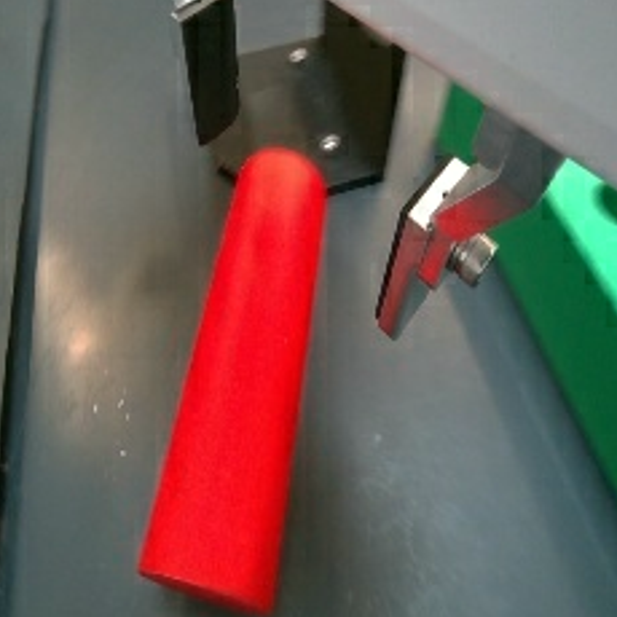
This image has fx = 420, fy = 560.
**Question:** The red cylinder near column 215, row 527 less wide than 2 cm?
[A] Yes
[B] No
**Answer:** B

